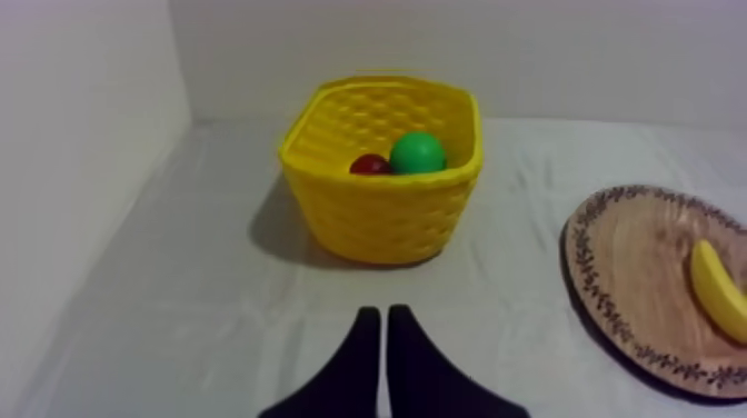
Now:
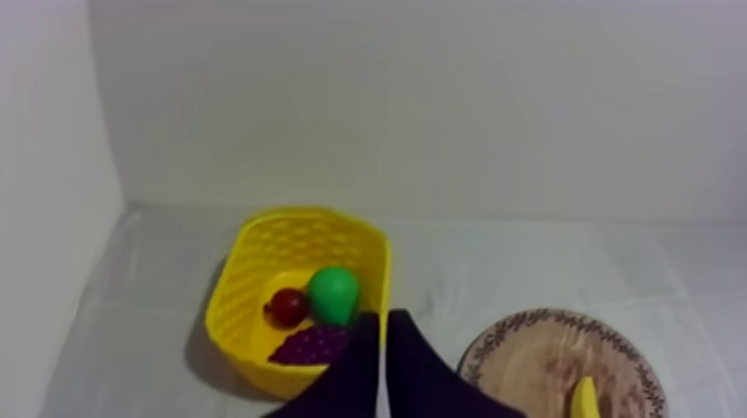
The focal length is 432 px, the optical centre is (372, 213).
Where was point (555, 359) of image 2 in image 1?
[663, 230]
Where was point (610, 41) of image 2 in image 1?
out of view
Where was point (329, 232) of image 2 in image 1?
[409, 102]
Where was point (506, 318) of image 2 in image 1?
[604, 190]
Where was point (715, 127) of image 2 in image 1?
out of view
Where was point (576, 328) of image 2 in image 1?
[677, 204]
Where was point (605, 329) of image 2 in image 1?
[706, 206]
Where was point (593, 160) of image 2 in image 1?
[661, 54]
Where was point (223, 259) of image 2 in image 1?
hidden
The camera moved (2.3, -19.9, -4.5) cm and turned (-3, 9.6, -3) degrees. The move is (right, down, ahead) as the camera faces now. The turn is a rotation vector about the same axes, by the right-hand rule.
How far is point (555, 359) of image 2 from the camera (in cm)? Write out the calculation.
In image 1: (663, 230)
Lens distortion: too large to triangulate
Estimated depth ≈ 55.8 cm
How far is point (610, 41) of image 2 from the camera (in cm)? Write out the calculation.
In image 1: out of view, so can't triangulate
Estimated depth ≈ 57.7 cm
